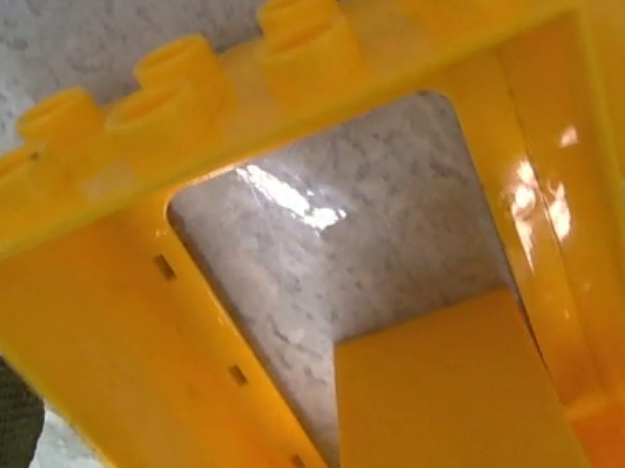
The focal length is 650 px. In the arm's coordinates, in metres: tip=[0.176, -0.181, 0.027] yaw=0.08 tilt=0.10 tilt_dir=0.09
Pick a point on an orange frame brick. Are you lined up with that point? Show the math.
Orange frame brick: at (298, 215)
Where the gripper would land: (337, 317)
Offset right in the picture ~ -0.006 m
Offset up in the picture ~ 0.020 m
Picture right, in the arm's axes = (cos(yaw), sin(yaw)) = (cos(0.08), sin(0.08)) = (0.997, 0.080)
Picture up, in the arm's axes = (-sin(yaw), cos(yaw)) = (-0.080, 0.997)
Move = offset right * picture right + offset up * picture up = -0.006 * (0.997, 0.080) + 0.020 * (-0.080, 0.997) = (-0.008, 0.019) m
Target = tip + move = (0.176, -0.181) + (-0.008, 0.019) = (0.168, -0.162) m
Length of the move = sqrt((-0.008)**2 + 0.019**2) = 0.021 m
Lined up (within 0.02 m)? 0.021 >= 0.02, so no
